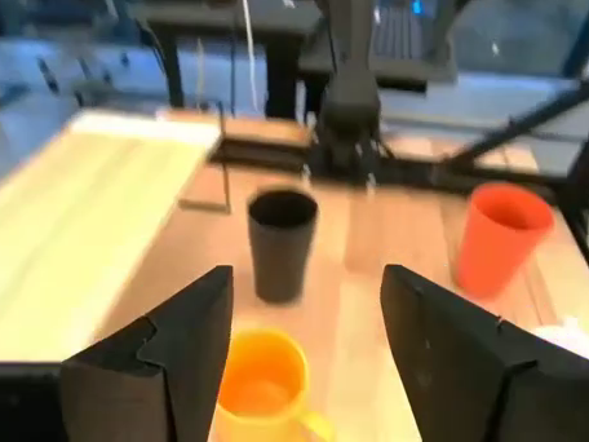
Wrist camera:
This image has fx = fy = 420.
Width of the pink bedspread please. This photo doesn't show any pink bedspread.
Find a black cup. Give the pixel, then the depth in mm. [283, 241], 434 millimeters
